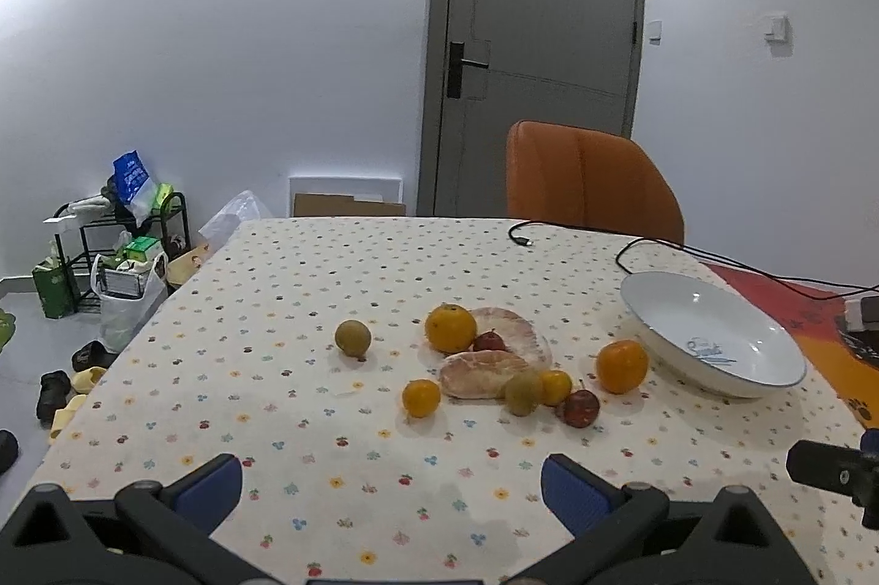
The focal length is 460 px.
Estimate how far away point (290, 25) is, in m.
1.386
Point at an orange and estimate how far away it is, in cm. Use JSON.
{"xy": [621, 362], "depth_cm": 29.9}
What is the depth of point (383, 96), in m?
1.563
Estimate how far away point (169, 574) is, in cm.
5.8
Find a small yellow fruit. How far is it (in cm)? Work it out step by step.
Position in the image: (421, 395)
Edge pixels: (402, 398), (440, 398)
Span in the image = 440 − 402 = 38 px
Actual span ≈ 2.4 cm
Depth = focal length × actual span ÷ span in the image = 460 × 2.4 ÷ 38 = 29.1 cm
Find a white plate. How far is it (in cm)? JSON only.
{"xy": [703, 329], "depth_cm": 39.5}
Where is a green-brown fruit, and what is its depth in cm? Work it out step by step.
Position in the image: (522, 393)
Edge pixels: (517, 373), (530, 413)
Span in the image = √((530 − 517)² + (413 − 373)²) = 42 px
Actual span ≈ 2.7 cm
Depth = focal length × actual span ÷ span in the image = 460 × 2.7 ÷ 42 = 29.6 cm
